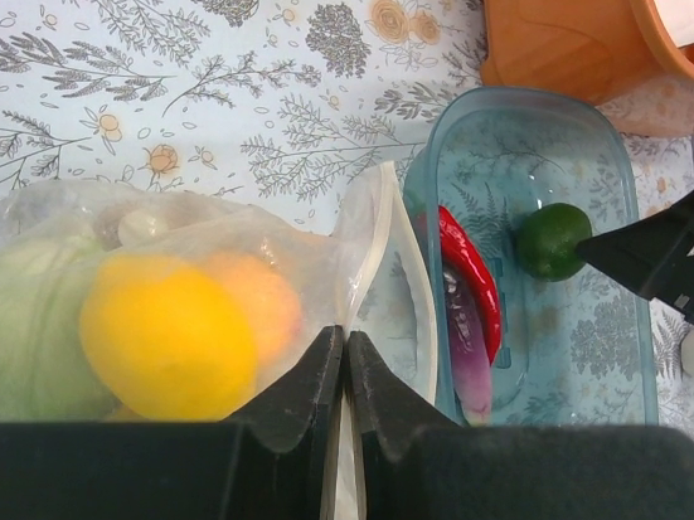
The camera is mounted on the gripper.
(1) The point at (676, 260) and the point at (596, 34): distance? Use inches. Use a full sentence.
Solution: The point at (676, 260) and the point at (596, 34) sit about 7 inches from each other.
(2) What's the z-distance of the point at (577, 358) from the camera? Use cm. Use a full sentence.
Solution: In camera coordinates, the point at (577, 358) has a depth of 52 centimeters.
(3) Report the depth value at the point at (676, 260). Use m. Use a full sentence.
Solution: In camera coordinates, the point at (676, 260) has a depth of 0.34 meters.
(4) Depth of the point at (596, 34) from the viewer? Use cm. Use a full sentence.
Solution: The distance from the camera to the point at (596, 34) is 38 centimeters.
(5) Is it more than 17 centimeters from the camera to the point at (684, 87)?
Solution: yes
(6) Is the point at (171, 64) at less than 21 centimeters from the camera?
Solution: no
